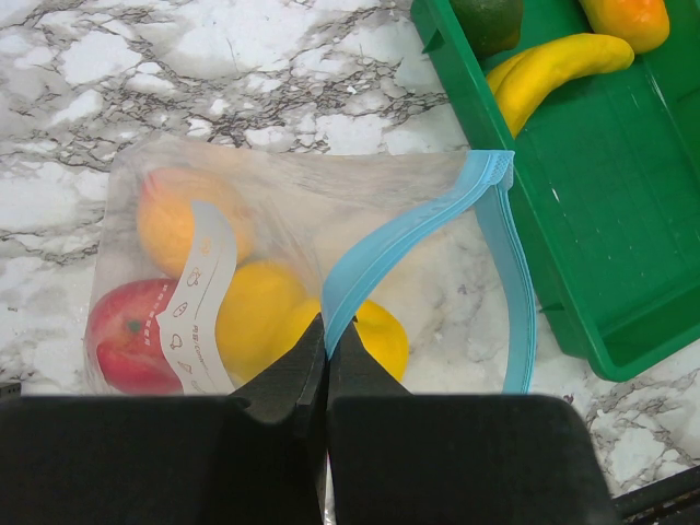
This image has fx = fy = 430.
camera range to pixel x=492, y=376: 36.3 cm
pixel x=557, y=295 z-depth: 34.0 cm
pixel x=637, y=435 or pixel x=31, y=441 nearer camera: Pixel x=31, y=441
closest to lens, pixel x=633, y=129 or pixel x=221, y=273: Pixel x=221, y=273
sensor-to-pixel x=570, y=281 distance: 31.6 cm
